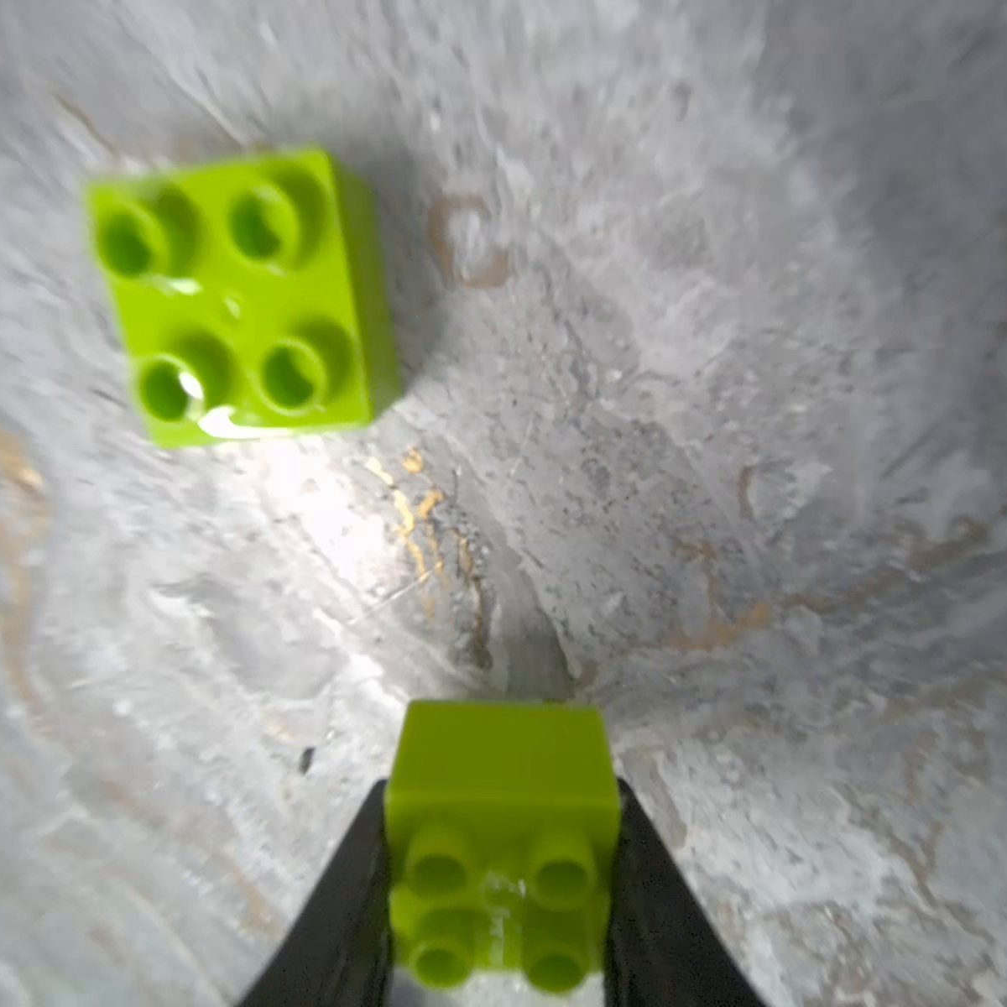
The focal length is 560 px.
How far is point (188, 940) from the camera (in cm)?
13.1
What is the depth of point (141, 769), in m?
0.12
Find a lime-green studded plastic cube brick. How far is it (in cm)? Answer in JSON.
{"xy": [503, 785], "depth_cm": 8.0}
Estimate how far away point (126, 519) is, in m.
0.10
